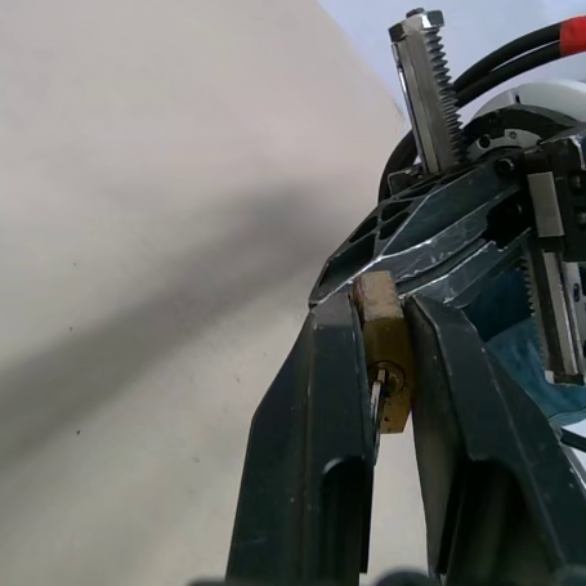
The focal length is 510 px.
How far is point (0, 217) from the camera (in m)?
0.16
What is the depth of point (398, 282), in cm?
12.0
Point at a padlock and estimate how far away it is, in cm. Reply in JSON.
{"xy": [384, 353], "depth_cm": 9.0}
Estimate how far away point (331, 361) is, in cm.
7.3
